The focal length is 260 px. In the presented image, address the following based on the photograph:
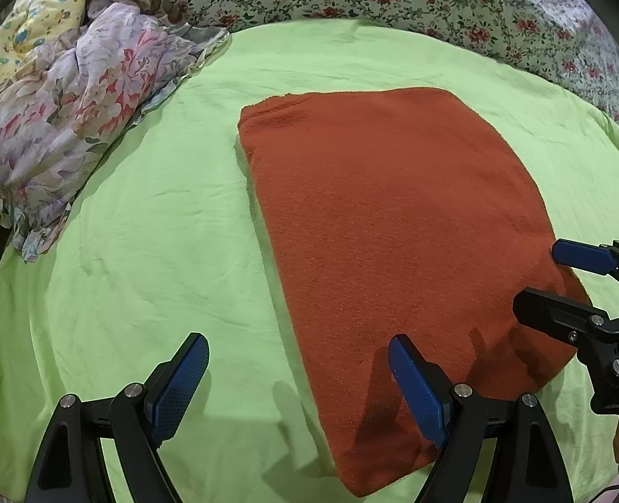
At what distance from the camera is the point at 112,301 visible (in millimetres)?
187

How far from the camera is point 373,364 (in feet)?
0.412

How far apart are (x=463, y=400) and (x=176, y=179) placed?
0.924 ft

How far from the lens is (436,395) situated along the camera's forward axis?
67 mm

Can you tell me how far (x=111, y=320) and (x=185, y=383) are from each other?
0.163 meters

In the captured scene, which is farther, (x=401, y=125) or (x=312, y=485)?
(x=401, y=125)

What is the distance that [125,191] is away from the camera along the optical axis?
0.239 meters

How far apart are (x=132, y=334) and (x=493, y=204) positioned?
11.77 inches

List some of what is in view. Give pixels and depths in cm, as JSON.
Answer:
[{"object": "rust-red knit garment", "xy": [396, 234], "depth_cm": 15.5}, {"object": "light green sheet", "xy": [134, 234], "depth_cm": 21.5}]

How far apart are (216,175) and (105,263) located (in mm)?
148

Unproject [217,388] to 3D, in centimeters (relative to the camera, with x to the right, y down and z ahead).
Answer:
(-6.2, 9.3, 15.2)

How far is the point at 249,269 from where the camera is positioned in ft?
0.616

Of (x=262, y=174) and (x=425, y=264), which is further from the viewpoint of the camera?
(x=262, y=174)

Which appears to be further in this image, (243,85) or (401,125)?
(243,85)

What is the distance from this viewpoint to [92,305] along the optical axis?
0.187 meters

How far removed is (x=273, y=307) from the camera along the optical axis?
0.175m

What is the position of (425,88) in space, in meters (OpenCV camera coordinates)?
(0.123, -0.173, 0.217)

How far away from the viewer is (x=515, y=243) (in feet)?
0.451
